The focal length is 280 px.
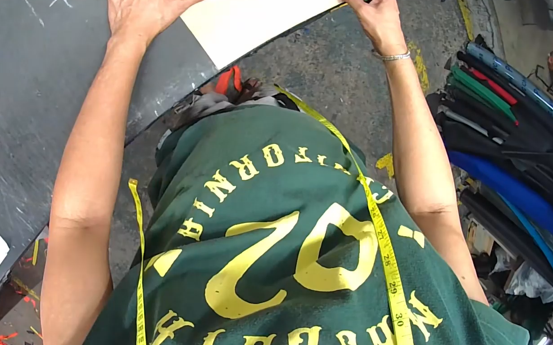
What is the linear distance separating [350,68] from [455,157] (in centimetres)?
122.3

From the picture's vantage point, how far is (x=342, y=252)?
20.6 centimetres

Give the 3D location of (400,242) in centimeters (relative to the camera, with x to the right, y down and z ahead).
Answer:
(10.5, 5.6, 21.0)

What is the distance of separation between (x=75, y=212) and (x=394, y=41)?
0.453 meters

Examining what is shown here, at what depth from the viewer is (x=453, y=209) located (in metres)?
0.319

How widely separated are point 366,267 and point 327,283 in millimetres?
35

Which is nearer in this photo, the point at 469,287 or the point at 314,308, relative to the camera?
the point at 314,308

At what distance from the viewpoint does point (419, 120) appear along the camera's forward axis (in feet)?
1.109

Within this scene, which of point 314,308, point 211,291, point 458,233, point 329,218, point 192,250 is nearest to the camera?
point 314,308

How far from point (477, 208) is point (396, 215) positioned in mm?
2449

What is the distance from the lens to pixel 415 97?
13.45 inches

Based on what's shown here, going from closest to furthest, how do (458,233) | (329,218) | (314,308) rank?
1. (314,308)
2. (329,218)
3. (458,233)

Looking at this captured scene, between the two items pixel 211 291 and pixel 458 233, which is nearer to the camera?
pixel 211 291

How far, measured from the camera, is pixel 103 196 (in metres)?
0.262

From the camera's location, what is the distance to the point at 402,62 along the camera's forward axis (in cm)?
34.1

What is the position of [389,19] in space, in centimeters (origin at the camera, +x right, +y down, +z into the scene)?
(16.8, -22.5, 33.4)

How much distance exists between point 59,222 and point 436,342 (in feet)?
1.169

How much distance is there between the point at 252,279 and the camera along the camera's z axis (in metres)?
0.212

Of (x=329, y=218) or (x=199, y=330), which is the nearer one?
(x=199, y=330)

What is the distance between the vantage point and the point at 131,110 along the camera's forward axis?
0.364 m

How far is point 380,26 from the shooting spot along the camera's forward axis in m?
0.337

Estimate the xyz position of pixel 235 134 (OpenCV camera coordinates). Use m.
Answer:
(-0.043, -0.041, 0.295)

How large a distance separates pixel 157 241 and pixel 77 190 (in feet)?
0.341
